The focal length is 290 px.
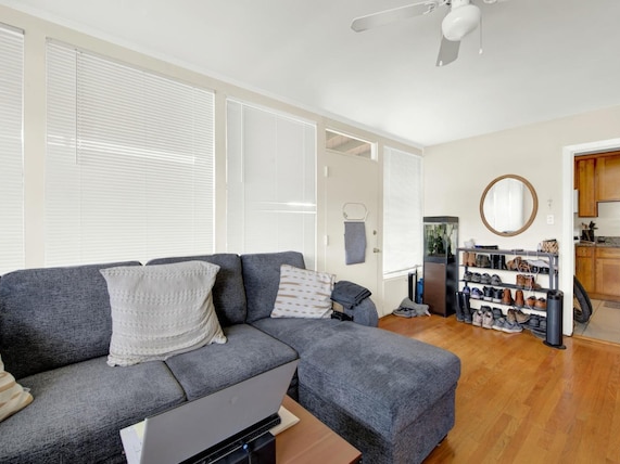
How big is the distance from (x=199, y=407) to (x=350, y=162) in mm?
3011

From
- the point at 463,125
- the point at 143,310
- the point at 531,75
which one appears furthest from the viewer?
the point at 463,125

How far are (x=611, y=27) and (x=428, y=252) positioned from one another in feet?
9.18

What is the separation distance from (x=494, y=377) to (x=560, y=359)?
876mm

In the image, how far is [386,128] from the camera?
142 inches

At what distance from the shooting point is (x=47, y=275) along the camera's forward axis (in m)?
1.56

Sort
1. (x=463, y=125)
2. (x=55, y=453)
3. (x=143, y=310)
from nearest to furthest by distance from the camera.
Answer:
(x=55, y=453)
(x=143, y=310)
(x=463, y=125)

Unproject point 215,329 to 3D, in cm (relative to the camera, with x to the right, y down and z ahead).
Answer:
(-58, 60, 179)

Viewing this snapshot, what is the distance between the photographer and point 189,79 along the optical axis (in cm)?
226

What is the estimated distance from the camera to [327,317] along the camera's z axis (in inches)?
90.3

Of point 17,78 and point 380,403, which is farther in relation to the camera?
point 17,78

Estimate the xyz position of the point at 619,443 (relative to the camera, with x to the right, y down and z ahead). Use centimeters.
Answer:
(174, 119, 161)

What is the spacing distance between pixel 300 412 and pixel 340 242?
7.33 ft

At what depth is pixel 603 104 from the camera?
9.44 feet

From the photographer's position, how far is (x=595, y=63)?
2144 mm

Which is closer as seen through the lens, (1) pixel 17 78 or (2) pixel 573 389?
(1) pixel 17 78

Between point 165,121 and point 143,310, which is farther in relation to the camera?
point 165,121

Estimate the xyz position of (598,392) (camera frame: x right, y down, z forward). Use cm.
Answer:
(211, 118, 210)

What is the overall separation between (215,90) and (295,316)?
1.93m

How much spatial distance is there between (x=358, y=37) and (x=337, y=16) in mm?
239

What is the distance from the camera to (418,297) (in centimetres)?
422

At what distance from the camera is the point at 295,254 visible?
266 centimetres

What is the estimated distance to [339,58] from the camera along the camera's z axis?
212 cm
